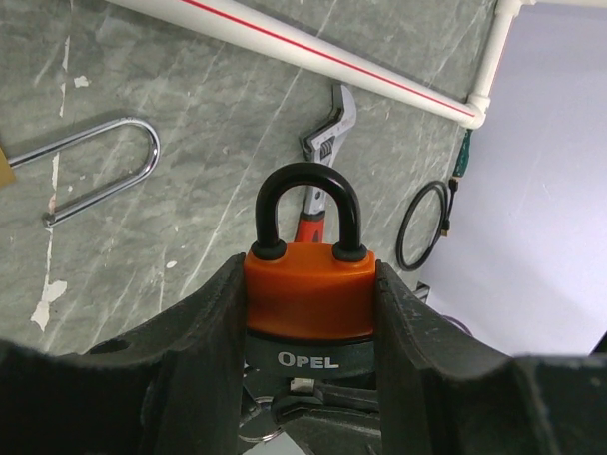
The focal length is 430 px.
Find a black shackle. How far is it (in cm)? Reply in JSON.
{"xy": [296, 175], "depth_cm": 12.2}
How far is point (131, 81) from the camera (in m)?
0.25
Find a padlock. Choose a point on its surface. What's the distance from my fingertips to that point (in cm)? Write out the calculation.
Where the fingertips would meet: pixel (316, 268), depth ≈ 14.9 cm
Padlock: pixel (307, 277), depth ≈ 12.7 cm
Ahead = object depth - fingertip depth = 12.7 - 14.9 = -2.2 cm
Right of the fingertips ≈ -0.2 cm
Down from the fingertips ≈ 0.0 cm
Distance = √(ahead² + right² + down²) = √((-2.2)² + (-0.2)² + 0.0²) = 2.2 cm
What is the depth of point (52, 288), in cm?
25.8
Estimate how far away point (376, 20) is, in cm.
41.6
